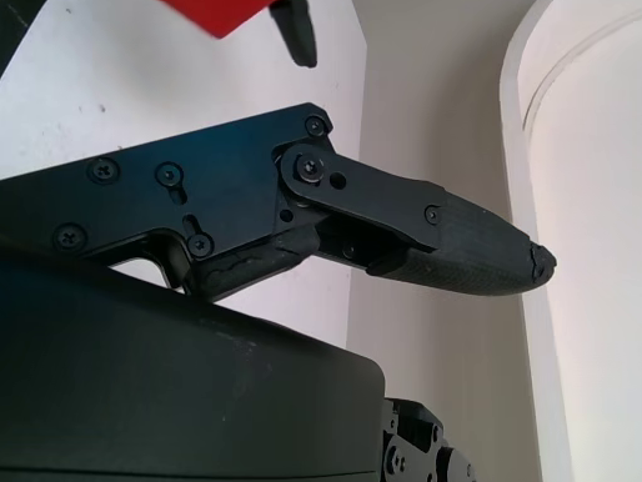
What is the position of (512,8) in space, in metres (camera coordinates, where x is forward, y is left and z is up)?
(1.025, -0.409, 0.497)

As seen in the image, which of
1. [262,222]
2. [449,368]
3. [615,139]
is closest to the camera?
[262,222]

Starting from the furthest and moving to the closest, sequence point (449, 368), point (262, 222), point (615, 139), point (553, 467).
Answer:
point (615, 139)
point (449, 368)
point (553, 467)
point (262, 222)

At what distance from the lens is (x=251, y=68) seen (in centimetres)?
52.2

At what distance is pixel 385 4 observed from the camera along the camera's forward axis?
1.131 metres

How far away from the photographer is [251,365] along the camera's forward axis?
0.230 feet

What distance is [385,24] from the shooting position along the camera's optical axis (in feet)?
3.623

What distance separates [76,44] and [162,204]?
269 mm

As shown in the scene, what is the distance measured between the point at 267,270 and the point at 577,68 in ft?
3.493

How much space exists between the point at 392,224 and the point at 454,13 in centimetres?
112.7

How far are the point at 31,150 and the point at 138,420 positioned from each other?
250mm

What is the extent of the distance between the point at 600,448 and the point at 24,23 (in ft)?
2.683

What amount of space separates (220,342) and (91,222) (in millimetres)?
27

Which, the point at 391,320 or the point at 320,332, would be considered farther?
the point at 391,320

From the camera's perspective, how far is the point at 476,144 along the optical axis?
3.020ft

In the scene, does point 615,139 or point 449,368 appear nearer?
point 449,368

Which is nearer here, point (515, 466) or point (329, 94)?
point (515, 466)

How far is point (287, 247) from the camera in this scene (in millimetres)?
89

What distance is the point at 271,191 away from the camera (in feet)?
0.291

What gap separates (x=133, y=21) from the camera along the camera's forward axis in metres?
0.343

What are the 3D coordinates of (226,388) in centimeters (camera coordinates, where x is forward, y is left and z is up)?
(6.7, 1.3, -2.0)

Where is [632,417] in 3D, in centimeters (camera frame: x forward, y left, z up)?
(68.7, -45.3, -25.7)

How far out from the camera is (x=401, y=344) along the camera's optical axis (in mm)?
786
